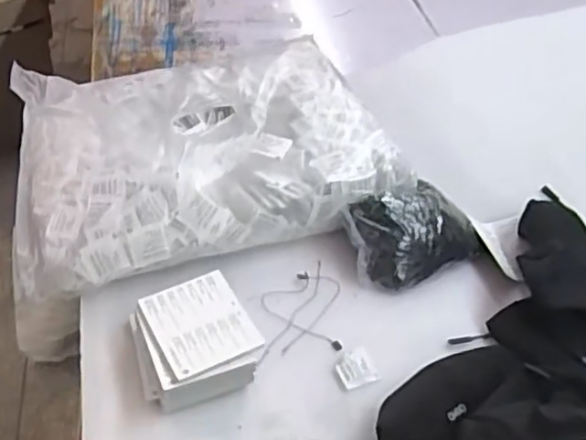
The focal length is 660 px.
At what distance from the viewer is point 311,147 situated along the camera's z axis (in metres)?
0.786

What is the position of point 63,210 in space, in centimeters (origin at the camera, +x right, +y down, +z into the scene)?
(-25.1, -1.0, 70.0)

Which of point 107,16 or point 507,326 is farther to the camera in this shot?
point 107,16

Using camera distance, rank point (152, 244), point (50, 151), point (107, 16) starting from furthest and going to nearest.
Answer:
point (107, 16), point (50, 151), point (152, 244)

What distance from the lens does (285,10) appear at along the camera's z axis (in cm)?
122.3

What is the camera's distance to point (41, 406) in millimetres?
1421

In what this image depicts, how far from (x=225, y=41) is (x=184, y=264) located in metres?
0.533

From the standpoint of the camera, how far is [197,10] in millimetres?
1199

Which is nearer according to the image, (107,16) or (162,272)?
(162,272)

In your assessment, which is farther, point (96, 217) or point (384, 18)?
point (384, 18)

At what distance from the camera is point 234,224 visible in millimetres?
719

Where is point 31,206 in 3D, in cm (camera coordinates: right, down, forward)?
(-30.3, -1.6, 73.9)

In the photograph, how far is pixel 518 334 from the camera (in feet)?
2.306

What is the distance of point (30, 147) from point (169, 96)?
0.188 meters

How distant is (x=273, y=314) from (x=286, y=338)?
0.033 metres

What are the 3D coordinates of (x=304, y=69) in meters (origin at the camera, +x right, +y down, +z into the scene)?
(0.016, -0.208, 0.904)

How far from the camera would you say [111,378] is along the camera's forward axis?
633mm

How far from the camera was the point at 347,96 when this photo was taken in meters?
0.861

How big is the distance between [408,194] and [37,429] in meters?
1.047

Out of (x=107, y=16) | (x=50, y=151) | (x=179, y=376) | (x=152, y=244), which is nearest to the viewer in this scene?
(x=179, y=376)

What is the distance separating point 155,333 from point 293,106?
0.362 metres

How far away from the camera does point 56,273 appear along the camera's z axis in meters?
0.683

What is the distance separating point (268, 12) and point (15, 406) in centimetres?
100.4
